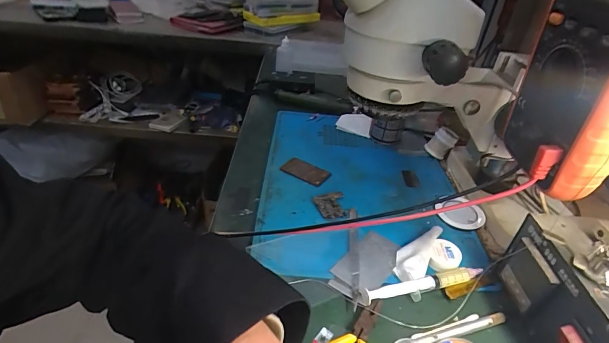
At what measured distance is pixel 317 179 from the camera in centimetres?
45.8

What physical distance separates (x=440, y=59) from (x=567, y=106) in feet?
0.311

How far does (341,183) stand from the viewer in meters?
0.477

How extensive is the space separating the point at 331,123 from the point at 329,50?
0.290m

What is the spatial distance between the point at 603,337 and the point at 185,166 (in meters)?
1.628

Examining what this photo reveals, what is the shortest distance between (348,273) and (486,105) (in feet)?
0.719

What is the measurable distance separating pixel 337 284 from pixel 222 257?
0.123 m

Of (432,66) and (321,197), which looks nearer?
(432,66)

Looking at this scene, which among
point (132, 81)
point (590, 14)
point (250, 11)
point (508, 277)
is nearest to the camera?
point (590, 14)

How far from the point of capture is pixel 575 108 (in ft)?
0.721

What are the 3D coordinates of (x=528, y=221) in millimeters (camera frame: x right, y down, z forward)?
(197, 44, 310)

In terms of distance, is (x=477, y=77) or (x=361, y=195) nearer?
(x=477, y=77)

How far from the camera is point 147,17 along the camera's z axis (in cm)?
92.4

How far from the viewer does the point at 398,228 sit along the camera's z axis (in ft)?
1.306

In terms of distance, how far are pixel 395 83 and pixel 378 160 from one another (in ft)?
0.632

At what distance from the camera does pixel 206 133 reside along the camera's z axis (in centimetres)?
100.4

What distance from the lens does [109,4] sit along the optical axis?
0.909 metres

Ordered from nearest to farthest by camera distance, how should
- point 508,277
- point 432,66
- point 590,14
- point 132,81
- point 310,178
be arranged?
1. point 590,14
2. point 432,66
3. point 508,277
4. point 310,178
5. point 132,81

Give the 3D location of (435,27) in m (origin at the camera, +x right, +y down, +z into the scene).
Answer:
(0.108, -0.118, 0.290)

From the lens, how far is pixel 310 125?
1.908 feet

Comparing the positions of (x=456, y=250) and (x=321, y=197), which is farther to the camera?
(x=321, y=197)

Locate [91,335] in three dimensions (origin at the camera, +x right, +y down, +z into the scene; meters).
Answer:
(-0.617, 0.476, 1.023)

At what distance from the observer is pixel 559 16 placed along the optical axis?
230 millimetres
